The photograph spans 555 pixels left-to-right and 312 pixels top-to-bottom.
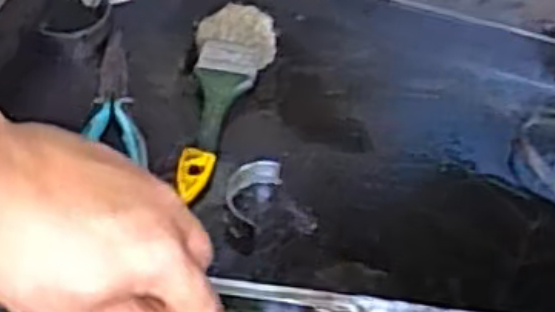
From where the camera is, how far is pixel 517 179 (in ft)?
2.32

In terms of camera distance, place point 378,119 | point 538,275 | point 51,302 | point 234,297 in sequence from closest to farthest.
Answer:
point 51,302 < point 234,297 < point 538,275 < point 378,119

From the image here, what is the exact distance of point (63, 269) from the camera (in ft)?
1.20

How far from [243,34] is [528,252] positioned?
276 millimetres

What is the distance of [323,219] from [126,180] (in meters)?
0.30

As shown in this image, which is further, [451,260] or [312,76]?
[312,76]

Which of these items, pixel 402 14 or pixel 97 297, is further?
pixel 402 14

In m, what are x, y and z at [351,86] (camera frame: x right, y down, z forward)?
(0.061, -0.057, 0.759)

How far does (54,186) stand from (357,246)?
324mm

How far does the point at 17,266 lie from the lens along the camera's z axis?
36.2cm

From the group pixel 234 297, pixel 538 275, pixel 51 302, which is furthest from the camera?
pixel 538 275

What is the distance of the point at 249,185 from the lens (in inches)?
26.49

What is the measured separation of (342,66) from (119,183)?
16.59 inches

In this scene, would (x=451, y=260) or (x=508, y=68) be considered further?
(x=508, y=68)

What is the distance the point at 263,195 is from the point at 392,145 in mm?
117

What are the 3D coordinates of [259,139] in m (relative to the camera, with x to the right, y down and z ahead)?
(-0.014, -0.013, 0.712)

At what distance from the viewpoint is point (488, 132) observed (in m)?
0.73

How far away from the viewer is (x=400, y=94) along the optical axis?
75.9 cm

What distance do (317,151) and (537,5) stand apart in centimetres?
29.1

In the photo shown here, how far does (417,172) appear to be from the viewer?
705 mm

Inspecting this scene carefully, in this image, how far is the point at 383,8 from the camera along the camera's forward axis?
0.77 metres

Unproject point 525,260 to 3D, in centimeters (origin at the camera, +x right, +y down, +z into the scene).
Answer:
(17.5, 7.4, 65.3)

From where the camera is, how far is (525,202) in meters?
0.69
